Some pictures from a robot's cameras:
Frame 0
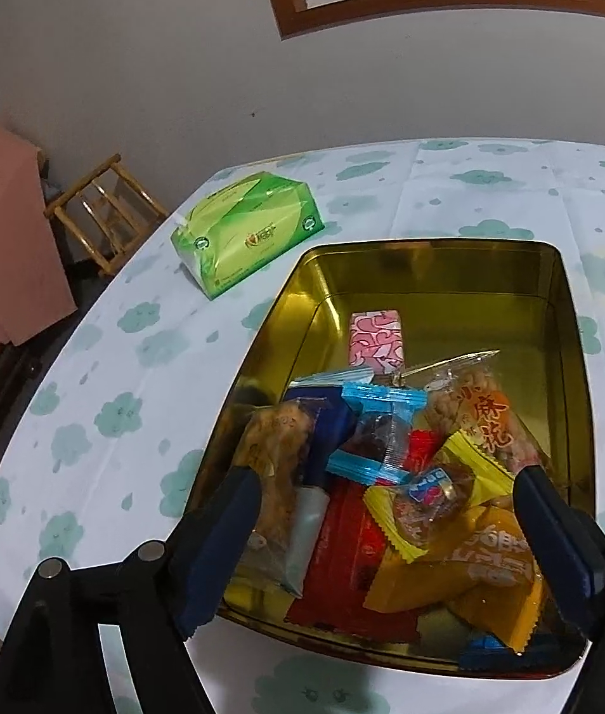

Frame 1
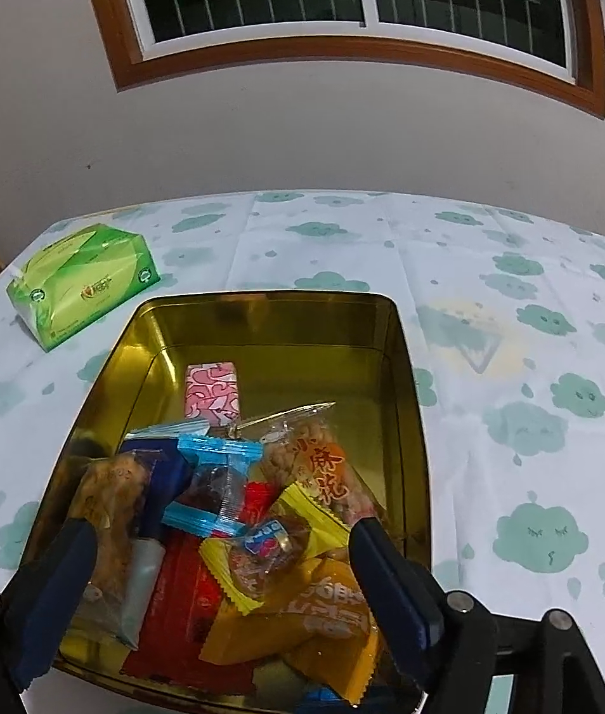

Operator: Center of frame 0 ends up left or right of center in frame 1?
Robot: Left.
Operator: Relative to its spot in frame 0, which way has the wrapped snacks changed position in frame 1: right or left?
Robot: Left.
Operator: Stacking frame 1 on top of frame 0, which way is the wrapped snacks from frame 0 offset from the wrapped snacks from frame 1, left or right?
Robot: Right.
